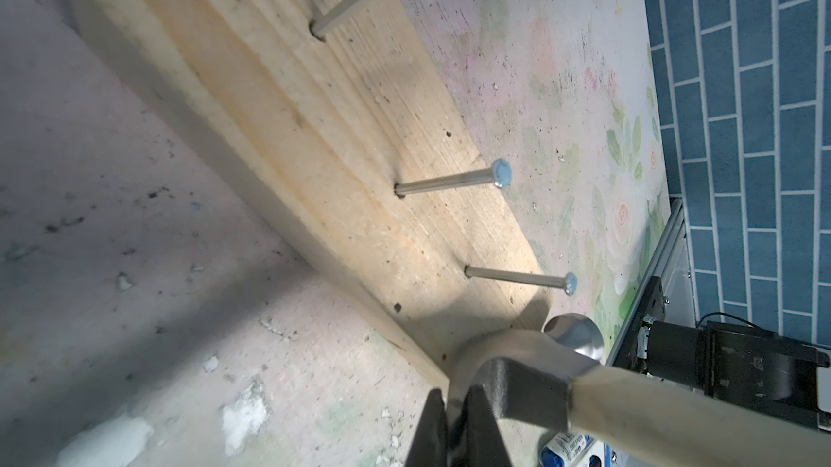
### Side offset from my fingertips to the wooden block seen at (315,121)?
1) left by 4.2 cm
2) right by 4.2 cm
1

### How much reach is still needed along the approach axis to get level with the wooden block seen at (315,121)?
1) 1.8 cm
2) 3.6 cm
2

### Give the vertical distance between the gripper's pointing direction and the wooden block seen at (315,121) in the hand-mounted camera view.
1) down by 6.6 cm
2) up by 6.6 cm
2

